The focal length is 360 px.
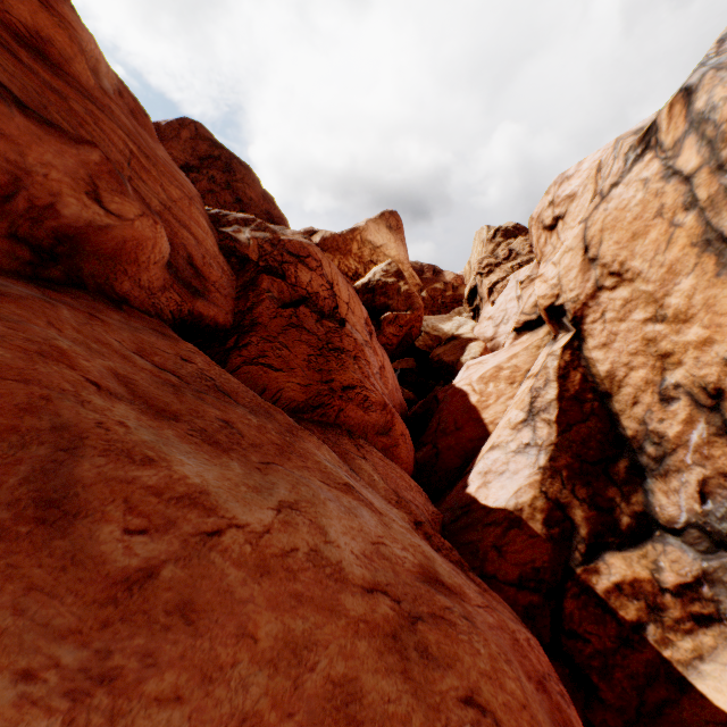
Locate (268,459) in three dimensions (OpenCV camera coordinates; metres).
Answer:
(-1.75, 1.77, 6.70)

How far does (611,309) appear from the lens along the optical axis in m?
12.8

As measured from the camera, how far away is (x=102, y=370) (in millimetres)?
6098

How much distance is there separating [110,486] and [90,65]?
20.8m

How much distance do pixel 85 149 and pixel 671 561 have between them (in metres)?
20.8

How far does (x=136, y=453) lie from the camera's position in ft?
15.5

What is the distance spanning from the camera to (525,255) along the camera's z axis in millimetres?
44156

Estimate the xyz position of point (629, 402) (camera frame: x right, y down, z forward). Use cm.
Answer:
(899, 132, 1227)

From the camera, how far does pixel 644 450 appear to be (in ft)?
39.1

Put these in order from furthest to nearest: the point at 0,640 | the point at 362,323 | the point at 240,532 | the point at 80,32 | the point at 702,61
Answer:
the point at 362,323, the point at 80,32, the point at 702,61, the point at 240,532, the point at 0,640

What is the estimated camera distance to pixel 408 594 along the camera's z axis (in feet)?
18.7

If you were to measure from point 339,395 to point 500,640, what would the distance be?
9.95 m

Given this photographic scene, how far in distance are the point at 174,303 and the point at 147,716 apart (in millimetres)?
11748

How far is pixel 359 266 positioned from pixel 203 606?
55.4m

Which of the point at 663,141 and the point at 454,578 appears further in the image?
the point at 663,141

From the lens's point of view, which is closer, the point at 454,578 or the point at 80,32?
the point at 454,578

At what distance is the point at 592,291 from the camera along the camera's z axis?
13.5 metres

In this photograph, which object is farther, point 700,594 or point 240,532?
point 700,594

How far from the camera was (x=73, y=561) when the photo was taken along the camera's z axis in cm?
339

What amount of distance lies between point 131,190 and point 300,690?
1333cm

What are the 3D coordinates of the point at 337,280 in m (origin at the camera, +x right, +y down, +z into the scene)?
(-1.64, -5.36, 23.33)

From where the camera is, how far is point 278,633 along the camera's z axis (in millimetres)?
3934

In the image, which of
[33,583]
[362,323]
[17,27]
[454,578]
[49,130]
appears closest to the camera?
[33,583]
